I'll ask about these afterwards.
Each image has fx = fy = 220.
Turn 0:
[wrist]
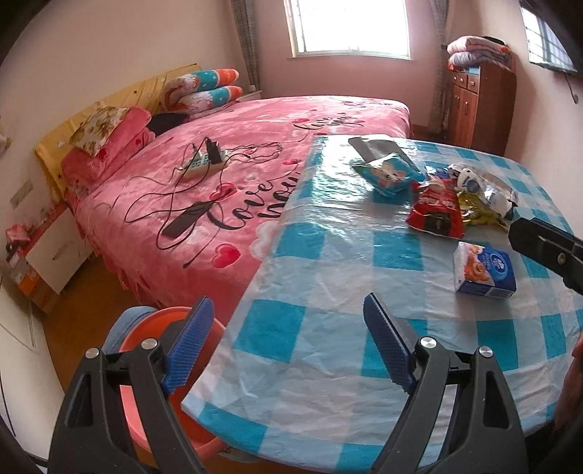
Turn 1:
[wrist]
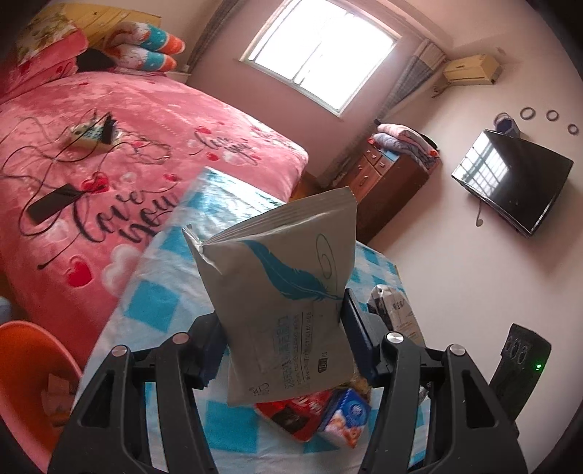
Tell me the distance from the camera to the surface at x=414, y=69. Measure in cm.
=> roughly 163.6 centimeters
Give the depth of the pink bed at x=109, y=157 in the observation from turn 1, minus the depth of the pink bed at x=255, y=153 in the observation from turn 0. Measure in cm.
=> -29.1 centimeters
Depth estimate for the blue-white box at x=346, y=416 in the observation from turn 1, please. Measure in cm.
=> roughly 19.7 centimeters
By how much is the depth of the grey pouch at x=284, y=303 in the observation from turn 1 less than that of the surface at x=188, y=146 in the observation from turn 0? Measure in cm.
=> 88.1 centimeters
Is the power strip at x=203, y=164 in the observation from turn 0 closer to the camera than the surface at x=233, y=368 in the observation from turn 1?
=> no
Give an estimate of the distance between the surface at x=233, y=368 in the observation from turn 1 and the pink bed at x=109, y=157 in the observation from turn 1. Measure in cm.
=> roughly 63.7 centimeters
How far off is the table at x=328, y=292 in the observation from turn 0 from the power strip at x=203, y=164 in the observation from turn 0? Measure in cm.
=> roughly 65.3 centimeters
